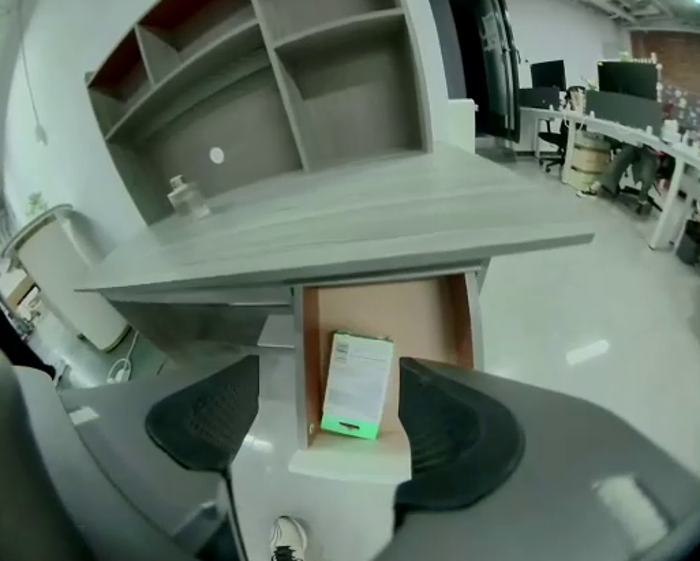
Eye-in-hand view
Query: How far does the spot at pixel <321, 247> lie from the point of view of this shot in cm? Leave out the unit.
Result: 15.8
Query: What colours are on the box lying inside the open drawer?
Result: White and green
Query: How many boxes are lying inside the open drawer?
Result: There is one box in the drawer.
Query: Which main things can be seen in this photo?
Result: Desk with shelves, open drawer, box, glass bottle, shoe, monitors, office chair
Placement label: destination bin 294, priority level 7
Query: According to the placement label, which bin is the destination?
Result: The destination is bin 294.
